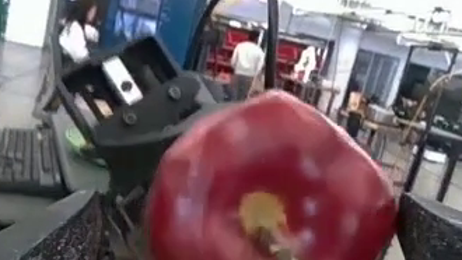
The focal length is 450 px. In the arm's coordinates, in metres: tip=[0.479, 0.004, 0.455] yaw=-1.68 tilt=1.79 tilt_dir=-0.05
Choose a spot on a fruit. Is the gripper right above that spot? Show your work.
Fruit: at (266, 215)
Spot straight below the gripper: (250, 211)
Gap right in the image ≈ 0.003 m
Gap up in the image ≈ -0.008 m
Image right, in the arm's axes = (cos(yaw), sin(yaw)) = (cos(-1.68), sin(-1.68)) = (-0.109, -0.994)
Image up, in the arm's axes = (-sin(yaw), cos(yaw)) = (0.994, -0.109)
Move = gap right * image right + gap up * image up = 0.003 * (-0.109, -0.994) + (-0.008) * (0.994, -0.109) = (-0.008, -0.002) m
Target = tip + move = (0.479, 0.004) + (-0.008, -0.002) = (0.471, 0.002) m
Length of the move = sqrt((-0.008)^2 + (-0.002)^2) = 0.008 m
Lined up (within 0.02 m)? 0.008 < 0.02, so yes
